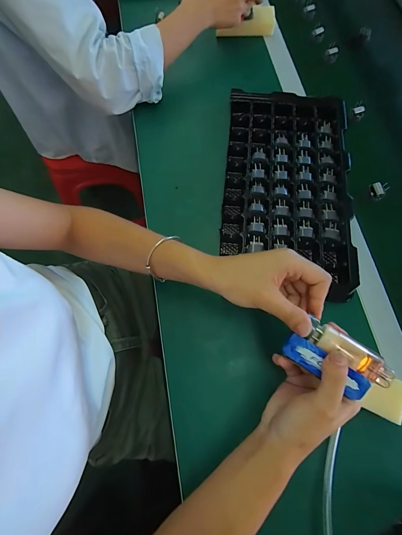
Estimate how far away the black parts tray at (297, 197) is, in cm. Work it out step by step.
Edges: (328, 97), (328, 301)
Real size ≈ 33.8 cm
Apparent size = 301 - 97 = 204 px
Focal length ≈ 270 px
Distance from the camera = focal length * real size / apparent size = 270 * 33.8 / 204 = 44.7 cm
